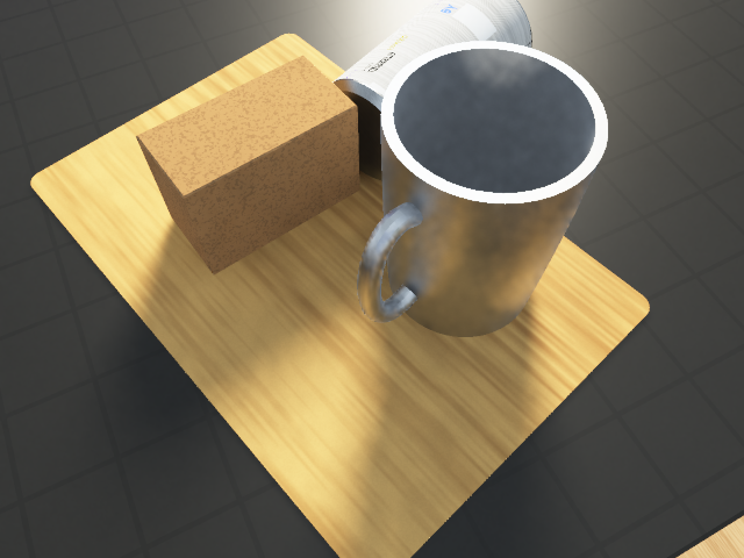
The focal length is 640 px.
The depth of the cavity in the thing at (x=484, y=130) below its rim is 4.4in.
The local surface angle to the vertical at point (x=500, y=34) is 45 degrees.
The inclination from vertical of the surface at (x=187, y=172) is 90 degrees.
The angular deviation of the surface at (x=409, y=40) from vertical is 78 degrees.
